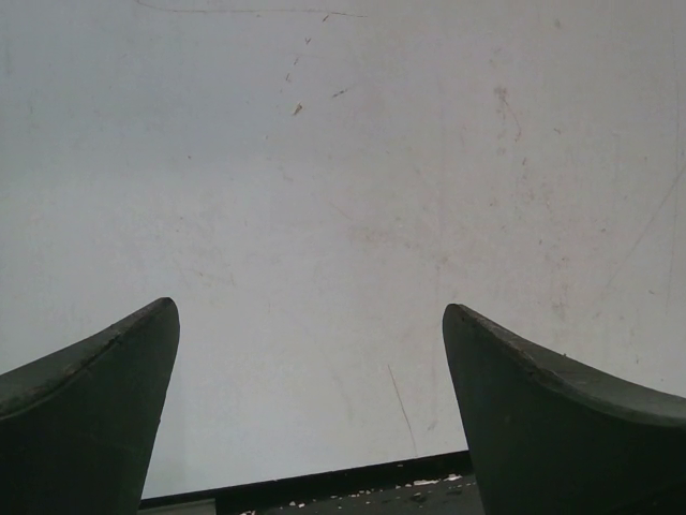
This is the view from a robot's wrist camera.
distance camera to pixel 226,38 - 276 millimetres
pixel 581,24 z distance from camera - 356 millimetres
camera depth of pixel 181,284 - 280 millimetres
